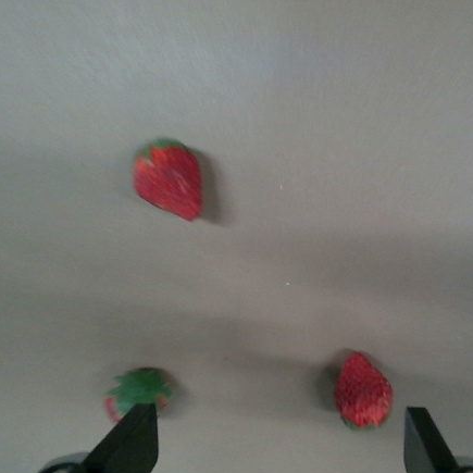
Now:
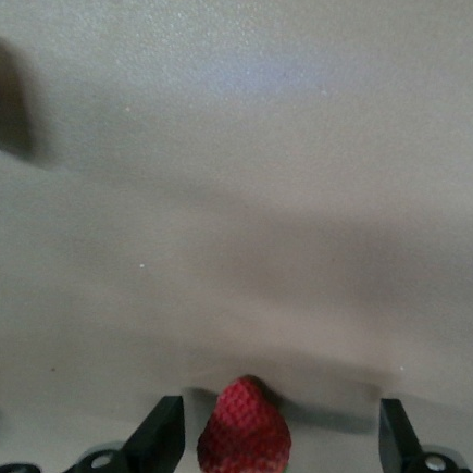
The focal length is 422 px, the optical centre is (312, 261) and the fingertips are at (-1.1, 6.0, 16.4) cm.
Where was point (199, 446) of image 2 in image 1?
[337, 397]
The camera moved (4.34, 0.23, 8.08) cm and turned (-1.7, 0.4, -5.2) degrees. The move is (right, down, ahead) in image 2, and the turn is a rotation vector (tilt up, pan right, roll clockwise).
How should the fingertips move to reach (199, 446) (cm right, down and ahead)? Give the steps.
Same point in image 1: (337, 397)
Lens distortion: small
With the camera's turn undone = (337, 397) rotated by (1.7, -0.4, 5.2) degrees = (322, 385)
Shift in x = 322 - 199 = 123 px
Pixels from centre = 322 - 312 = 10 px
Depth = (focal length * move right - pixels from centre * move ahead) / shift = (422 * 4.34 - 10 * 8.08) / 123 = (1831.48 - 80.8) / 123 = 1750.68 / 123 = 14.2 cm
Right of the camera = (x - centre x) * depth / focal length = (199 - 312) * 14.2 / 422 = -3.8 cm
Down from the camera = (y - centre y) * depth / focal length = (446 - 261) * 14.2 / 422 = 6.2 cm
From the fingertips = (right, down, depth) - fingertips = (-3.8, 6.2, 14.2) - (-1.1, 6.0, 16.4) = (-2.7, 0.2, -2.2) cm
Would closing now pinch that exact spot? maybe
